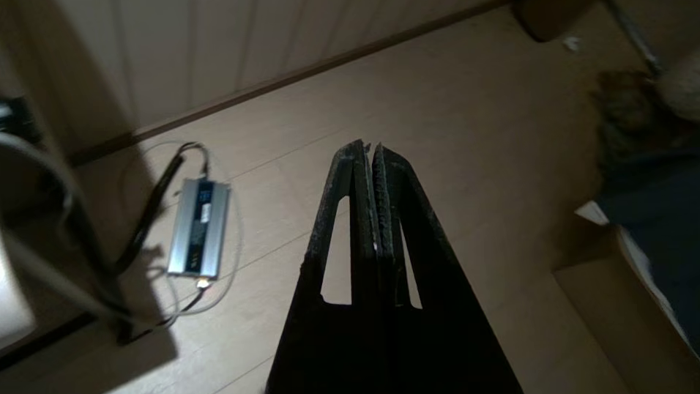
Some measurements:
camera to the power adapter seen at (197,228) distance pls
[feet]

3.4 ft

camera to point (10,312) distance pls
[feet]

0.9 ft

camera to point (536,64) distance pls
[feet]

5.4 ft

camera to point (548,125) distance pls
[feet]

5.2 ft

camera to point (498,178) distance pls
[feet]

4.8 ft

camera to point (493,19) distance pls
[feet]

5.5 ft

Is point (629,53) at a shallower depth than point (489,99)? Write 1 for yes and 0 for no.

0

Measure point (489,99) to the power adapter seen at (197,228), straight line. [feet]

3.3 ft

